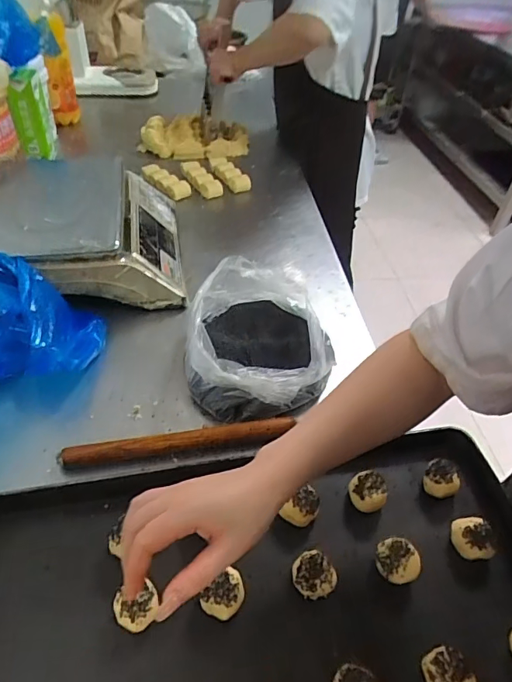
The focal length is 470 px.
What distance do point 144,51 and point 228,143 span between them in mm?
823

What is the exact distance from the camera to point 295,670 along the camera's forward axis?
0.457 m

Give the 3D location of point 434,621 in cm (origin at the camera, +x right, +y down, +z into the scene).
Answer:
(18.6, 29.1, 48.6)

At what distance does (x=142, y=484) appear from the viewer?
540 mm

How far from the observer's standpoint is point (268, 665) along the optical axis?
1.499ft

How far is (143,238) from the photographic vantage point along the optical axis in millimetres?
765

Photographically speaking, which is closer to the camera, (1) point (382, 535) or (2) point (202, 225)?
(1) point (382, 535)

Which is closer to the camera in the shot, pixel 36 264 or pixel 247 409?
pixel 247 409

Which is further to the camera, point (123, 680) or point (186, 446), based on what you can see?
point (186, 446)

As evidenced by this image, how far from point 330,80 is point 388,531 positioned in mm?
1078

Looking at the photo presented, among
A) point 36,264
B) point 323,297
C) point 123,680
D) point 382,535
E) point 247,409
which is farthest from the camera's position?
point 323,297

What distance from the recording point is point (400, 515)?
21.76 inches

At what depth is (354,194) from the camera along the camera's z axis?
55.86 inches

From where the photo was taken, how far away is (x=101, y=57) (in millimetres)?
1589

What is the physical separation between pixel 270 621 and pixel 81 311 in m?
0.512

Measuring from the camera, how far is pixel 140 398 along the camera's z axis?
654mm

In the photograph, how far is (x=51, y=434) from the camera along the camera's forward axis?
1.927 feet

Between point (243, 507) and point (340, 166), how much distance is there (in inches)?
47.59

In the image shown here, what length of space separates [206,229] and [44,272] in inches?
17.22

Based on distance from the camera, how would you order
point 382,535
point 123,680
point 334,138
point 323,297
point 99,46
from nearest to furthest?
1. point 123,680
2. point 382,535
3. point 323,297
4. point 334,138
5. point 99,46

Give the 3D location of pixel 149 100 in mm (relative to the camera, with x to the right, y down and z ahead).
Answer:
(-400, -904, 1754)

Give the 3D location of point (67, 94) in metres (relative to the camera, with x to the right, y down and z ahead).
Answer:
(-0.515, -0.671, 1.273)

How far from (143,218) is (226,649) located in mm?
638
